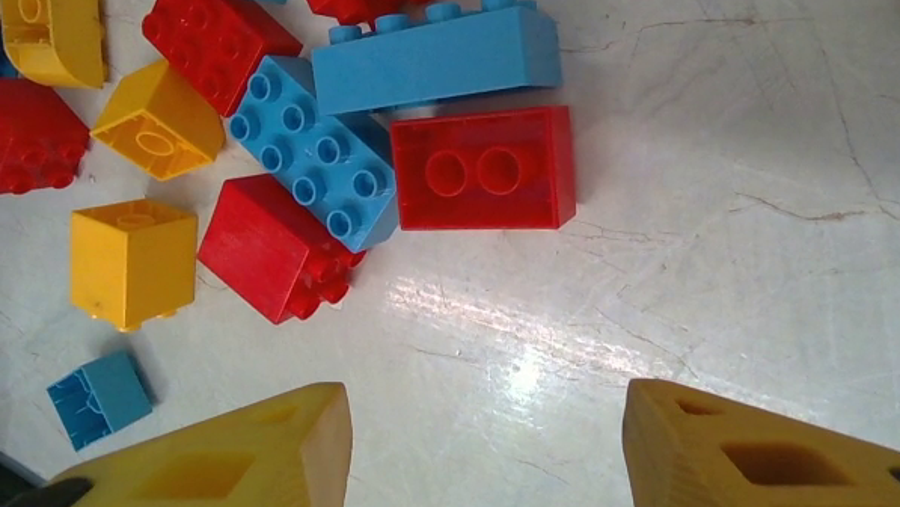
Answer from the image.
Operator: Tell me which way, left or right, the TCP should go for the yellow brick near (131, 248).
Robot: Hmm, left.
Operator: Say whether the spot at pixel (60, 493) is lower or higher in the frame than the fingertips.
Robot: In the frame, the spot at pixel (60, 493) appears lower than the fingertips.
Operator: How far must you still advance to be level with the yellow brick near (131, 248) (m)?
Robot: About 0.114 m.
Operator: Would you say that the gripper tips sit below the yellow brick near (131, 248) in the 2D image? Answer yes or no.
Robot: Yes.
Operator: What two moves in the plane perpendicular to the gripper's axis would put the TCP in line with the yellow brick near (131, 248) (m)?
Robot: To line the gripper up with the yellow brick near (131, 248) in its own frame, it should move 0.127 m left and 0.041 m down.
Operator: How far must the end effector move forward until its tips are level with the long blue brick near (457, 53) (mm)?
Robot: Approximately 81 mm.
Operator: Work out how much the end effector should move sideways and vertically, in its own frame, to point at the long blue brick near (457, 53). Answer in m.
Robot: The gripper should go 0.006 m left and 0.037 m up.
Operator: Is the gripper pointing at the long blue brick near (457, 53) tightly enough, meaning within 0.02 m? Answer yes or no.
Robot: No.
